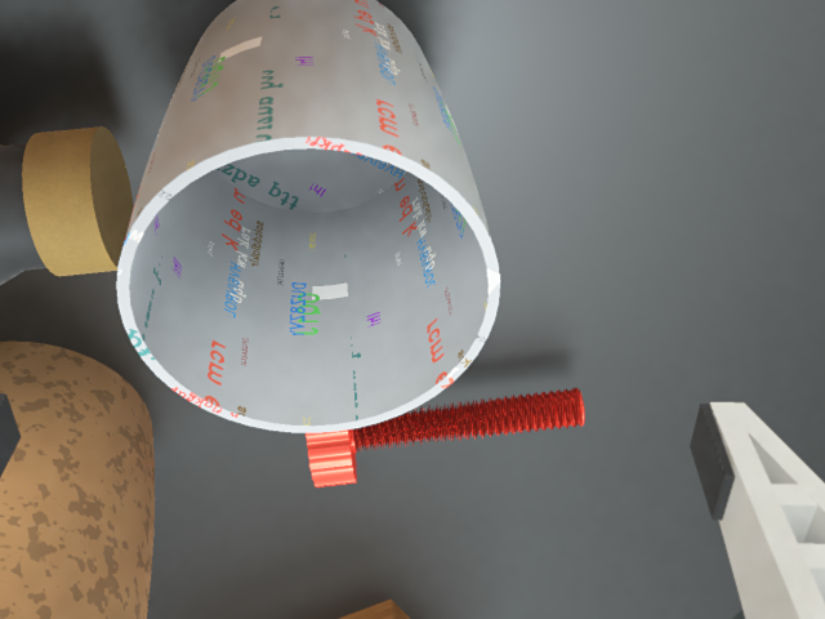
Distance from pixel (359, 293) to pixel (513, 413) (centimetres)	8.1
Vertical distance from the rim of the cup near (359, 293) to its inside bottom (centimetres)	6.9
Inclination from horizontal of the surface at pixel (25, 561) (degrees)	89
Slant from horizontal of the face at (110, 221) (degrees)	90
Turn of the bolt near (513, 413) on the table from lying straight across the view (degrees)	4
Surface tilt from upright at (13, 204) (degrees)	54
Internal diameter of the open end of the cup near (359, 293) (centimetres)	6.2
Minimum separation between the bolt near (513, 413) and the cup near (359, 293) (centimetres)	5.6
